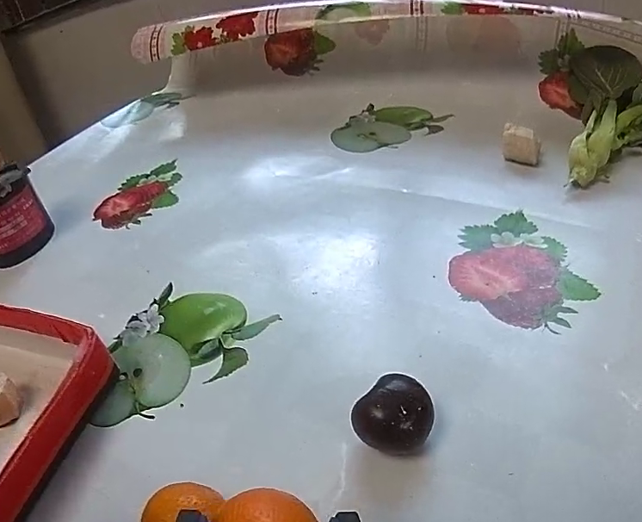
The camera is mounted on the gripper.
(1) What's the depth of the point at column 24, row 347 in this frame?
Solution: It's about 250 millimetres away.
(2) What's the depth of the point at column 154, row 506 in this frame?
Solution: It's about 142 millimetres away.
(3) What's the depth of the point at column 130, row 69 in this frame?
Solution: It's about 1620 millimetres away.
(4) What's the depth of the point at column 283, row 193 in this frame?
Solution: It's about 341 millimetres away.
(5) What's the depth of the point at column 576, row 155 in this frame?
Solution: It's about 307 millimetres away.
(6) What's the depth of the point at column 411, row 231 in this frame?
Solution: It's about 287 millimetres away.
